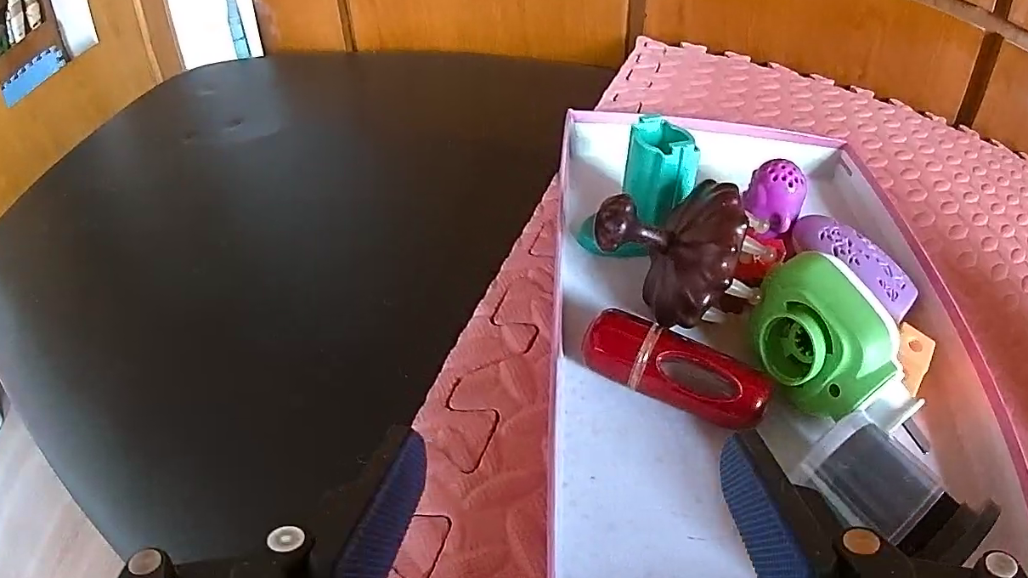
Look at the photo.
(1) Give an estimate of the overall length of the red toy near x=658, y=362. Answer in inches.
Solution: About 2.7 inches, I think.
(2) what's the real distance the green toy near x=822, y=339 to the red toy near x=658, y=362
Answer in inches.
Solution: Roughly 2.4 inches in a straight line.
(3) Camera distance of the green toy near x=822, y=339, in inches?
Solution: Somewhere near 6.6 inches.
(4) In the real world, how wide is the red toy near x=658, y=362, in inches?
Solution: Looks like 0.9 inches.
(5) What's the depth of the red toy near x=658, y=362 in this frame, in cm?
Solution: It's roughly 18.2 centimeters from the lens.
